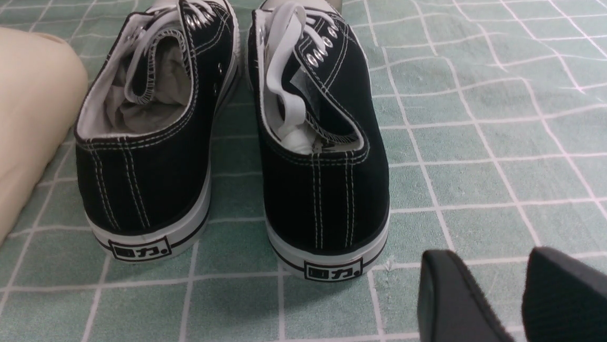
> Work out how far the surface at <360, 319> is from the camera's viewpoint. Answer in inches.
9.3 inches
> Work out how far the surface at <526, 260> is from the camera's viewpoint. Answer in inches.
10.2 inches
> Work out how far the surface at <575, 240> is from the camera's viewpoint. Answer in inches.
10.5 inches
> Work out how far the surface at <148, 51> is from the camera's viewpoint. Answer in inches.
10.7 inches
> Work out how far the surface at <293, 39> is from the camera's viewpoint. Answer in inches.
9.9 inches
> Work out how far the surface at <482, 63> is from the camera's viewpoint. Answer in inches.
16.0 inches
